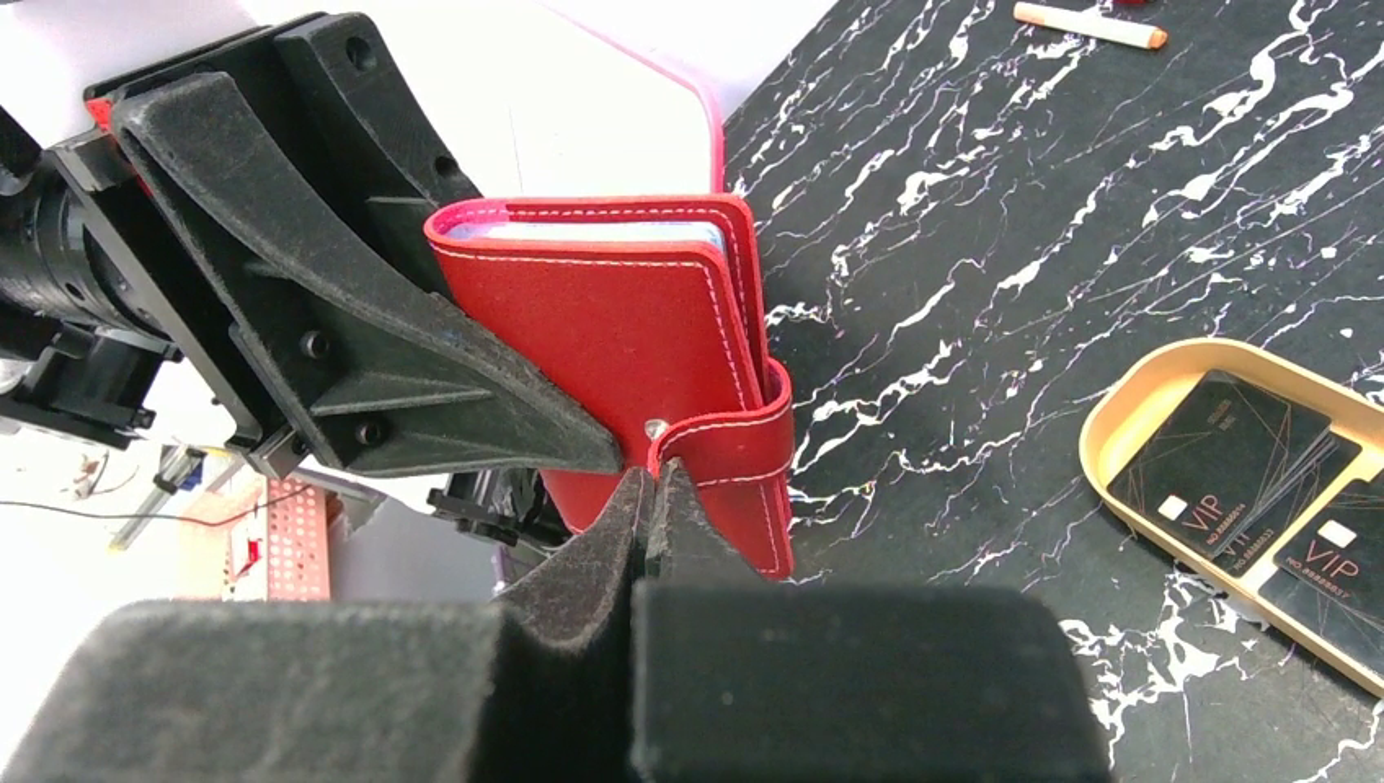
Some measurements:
- closest to cam between the dark card near 1237,439 and the wallet near 607,284?
- The wallet is closer.
- Compute the real length of the dark card near 1237,439. A rough figure will do.
- I'd guess 9 cm.
